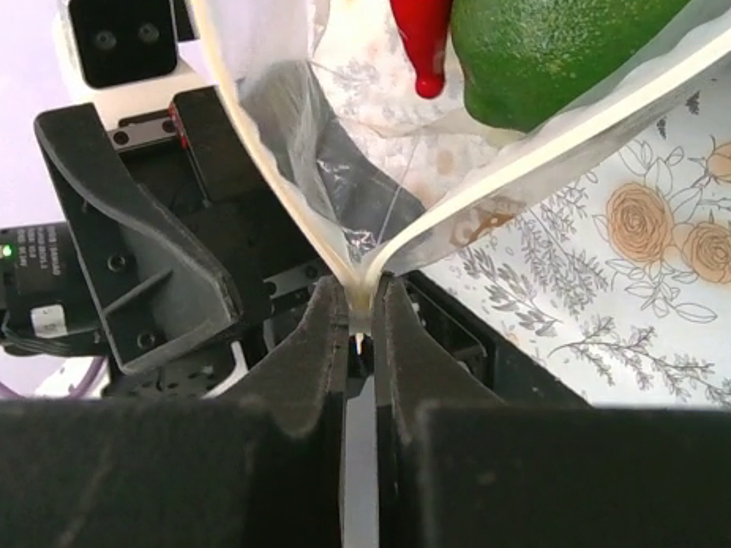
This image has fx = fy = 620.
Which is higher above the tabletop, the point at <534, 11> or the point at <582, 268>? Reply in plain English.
Of the point at <534, 11> and the point at <582, 268>, the point at <534, 11> is higher.
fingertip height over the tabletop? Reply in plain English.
The tool tip's height over the tabletop is 17.9 centimetres.
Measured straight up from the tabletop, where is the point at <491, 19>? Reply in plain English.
Measured up from the tabletop, the point at <491, 19> is at 14.1 centimetres.
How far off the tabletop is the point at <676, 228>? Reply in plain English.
Relative to the tabletop, the height of the point at <676, 228> is 0.0 centimetres.
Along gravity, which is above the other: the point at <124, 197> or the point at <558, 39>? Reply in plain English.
The one that's higher is the point at <124, 197>.
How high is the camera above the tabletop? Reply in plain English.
The camera is 23.5 centimetres above the tabletop.
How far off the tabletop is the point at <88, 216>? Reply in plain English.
The point at <88, 216> is 23.7 centimetres above the tabletop.
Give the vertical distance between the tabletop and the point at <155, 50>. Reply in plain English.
Relative to the tabletop, the height of the point at <155, 50> is 20.1 centimetres.
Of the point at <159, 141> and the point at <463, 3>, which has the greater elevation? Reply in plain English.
Of the point at <159, 141> and the point at <463, 3>, the point at <159, 141> is higher.
